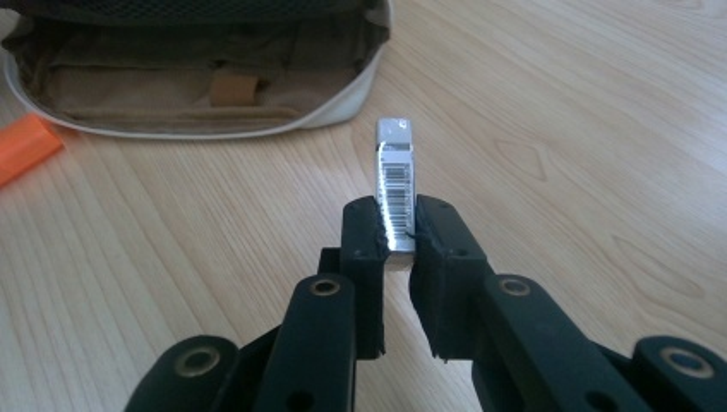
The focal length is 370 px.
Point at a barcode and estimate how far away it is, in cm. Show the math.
Location: (396, 196)
Opposite edges: (396, 163), (396, 237)
Size in the image = 237 - 163 = 74 px
True size ≈ 1.9 cm
Distance from the camera = focal length * true size / size in the image = 370 * 1.9 / 74 = 9.5 cm
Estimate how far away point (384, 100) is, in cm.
20.9
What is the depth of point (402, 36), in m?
0.234
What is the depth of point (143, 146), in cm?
20.4
